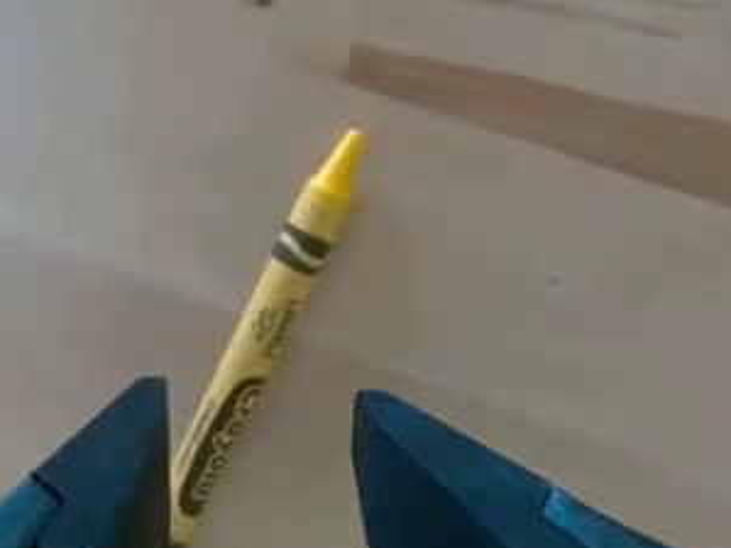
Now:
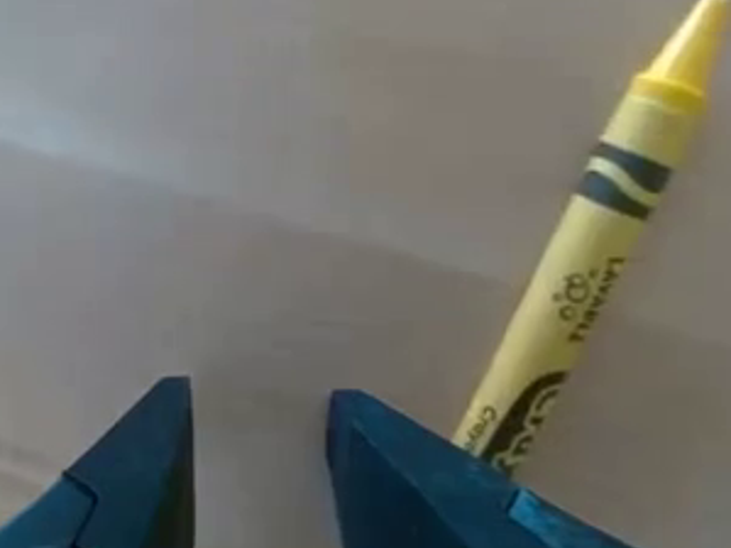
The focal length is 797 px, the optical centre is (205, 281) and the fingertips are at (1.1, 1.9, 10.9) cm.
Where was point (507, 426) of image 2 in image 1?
[222, 413]
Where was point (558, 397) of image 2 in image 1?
[258, 395]
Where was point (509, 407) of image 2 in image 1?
[223, 400]
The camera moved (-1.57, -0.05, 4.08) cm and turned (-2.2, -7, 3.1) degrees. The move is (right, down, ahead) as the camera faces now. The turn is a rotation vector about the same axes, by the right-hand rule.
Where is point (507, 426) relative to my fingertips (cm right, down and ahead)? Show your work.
Match in image 1: (222, 413)
Lens distortion: small
With the camera's turn undone = (222, 413) rotated by (2.2, 7, -3.1) degrees = (326, 379)
Parallax in x = 326 - 507 = -181 px
Pixels from centre = 326 - 205 = 121 px
Depth = (focal length · move right - pixels from centre · move ahead) / parallax = (797 · (-1.57) - 121 · 4.08) / (-181) = (-1251.29 - 493.68) / (-181) = -1744.97 / (-181) = 9.6 cm
Right of the camera = (x - centre x) · depth / focal length = (507 - 205) · 9.6 / 797 = 3.6 cm
Down from the camera = (y - centre y) · depth / focal length = (426 - 281) · 9.6 / 797 = 1.7 cm
From the fingertips = (right, down, depth) - fingertips = (3.6, 1.7, 9.6) - (1.1, 1.9, 10.9) = (2.5, -0.2, -1.3) cm
Between the fingers? maybe
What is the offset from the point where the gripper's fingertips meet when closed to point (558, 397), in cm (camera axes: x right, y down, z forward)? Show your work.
Match in image 1: (258, 395)
Lens distortion: small
With the camera's turn undone = (258, 395) rotated by (2.2, 7, -3.1) degrees = (362, 360)
Parallax in x = 362 - 558 = -196 px
Pixels from centre = 362 - 205 = 157 px
Depth = (focal length · move right - pixels from centre · move ahead) / parallax = (797 · (-1.57) - 157 · 4.08) / (-196) = (-1251.29 - 640.56) / (-196) = -1891.85 / (-196) = 9.7 cm
Right of the camera = (x - centre x) · depth / focal length = (558 - 205) · 9.7 / 797 = 4.3 cm
Down from the camera = (y - centre y) · depth / focal length = (397 - 281) · 9.7 / 797 = 1.4 cm
From the fingertips = (right, down, depth) - fingertips = (4.3, 1.4, 9.7) - (1.1, 1.9, 10.9) = (3.2, -0.5, -1.2) cm
Between the fingers? maybe
